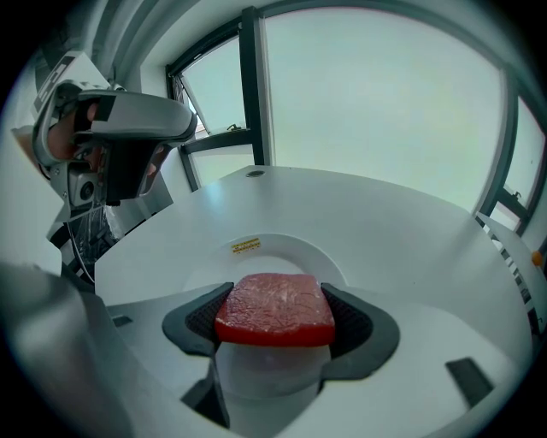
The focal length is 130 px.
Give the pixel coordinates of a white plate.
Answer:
(283, 254)

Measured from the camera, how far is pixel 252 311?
6.4 cm

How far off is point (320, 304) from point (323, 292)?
0.015 meters

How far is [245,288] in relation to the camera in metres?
0.078

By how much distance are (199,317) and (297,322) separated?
5.1 cm

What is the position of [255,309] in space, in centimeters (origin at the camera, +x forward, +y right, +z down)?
(6.5, -1.1, 5.4)

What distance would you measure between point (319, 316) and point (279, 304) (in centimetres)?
2.4

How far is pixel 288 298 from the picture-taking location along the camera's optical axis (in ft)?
0.233

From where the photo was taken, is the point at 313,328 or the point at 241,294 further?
the point at 241,294

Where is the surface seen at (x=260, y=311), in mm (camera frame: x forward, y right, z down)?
(64, -8, 54)

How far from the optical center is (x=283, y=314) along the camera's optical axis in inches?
2.42

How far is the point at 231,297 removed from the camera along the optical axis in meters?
0.074

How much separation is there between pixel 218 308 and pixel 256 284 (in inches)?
1.15

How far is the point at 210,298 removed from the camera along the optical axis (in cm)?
6.3

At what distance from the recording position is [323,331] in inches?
2.11

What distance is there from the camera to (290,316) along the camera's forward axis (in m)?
0.060

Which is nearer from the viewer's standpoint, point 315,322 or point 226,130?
point 315,322
